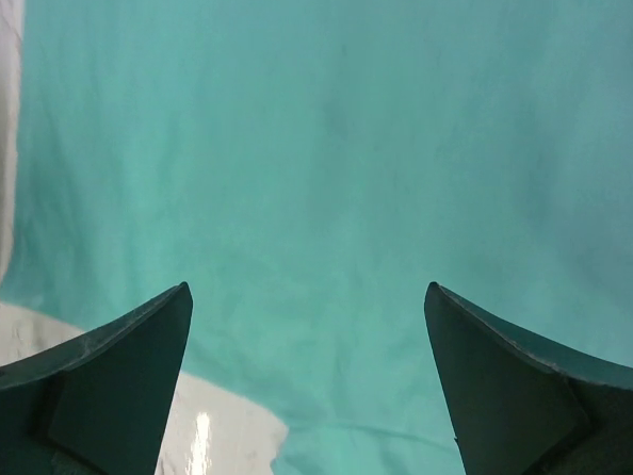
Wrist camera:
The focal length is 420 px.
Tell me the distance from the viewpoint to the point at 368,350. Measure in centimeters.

29.5

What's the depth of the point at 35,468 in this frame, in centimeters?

6.7

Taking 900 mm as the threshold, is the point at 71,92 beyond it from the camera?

no

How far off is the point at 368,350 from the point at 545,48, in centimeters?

22.0

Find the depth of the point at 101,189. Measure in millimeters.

399

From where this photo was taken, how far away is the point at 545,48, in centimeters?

24.0

